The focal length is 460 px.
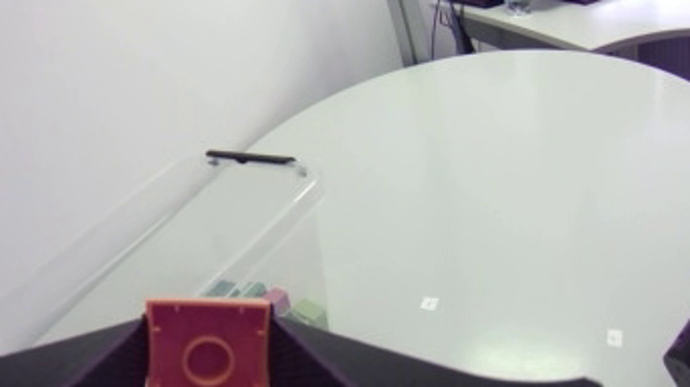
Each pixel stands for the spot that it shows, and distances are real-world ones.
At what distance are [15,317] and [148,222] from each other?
16.0 centimetres

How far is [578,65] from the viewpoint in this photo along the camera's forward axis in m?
0.84

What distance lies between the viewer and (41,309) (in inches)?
12.76

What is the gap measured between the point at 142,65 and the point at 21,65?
0.687ft

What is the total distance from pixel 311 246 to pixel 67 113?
1.414ft

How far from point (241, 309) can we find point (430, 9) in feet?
5.39

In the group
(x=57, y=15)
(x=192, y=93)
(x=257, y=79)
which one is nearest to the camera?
(x=57, y=15)

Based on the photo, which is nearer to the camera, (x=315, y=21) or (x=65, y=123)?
(x=65, y=123)

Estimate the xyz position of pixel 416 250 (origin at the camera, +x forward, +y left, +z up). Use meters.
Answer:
(0.520, -0.084, -0.064)

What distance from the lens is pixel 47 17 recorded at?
19.87 inches

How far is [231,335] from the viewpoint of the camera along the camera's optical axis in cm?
10.3

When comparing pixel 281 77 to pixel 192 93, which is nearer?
pixel 192 93

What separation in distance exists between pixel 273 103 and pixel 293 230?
0.68m

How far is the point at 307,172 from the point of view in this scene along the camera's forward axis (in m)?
0.36

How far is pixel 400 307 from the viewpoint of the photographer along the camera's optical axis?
45.4 cm

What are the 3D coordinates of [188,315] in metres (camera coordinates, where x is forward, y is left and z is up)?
(0.101, 0.036, -0.029)

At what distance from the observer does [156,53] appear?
0.68m

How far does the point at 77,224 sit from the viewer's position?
1.886ft

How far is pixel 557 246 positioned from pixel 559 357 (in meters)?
0.14

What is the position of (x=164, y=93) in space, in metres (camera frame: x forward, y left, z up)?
(0.704, 0.293, 0.170)

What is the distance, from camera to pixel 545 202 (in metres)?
0.53

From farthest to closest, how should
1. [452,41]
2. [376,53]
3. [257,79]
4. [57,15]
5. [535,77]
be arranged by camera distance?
1. [452,41]
2. [376,53]
3. [257,79]
4. [535,77]
5. [57,15]
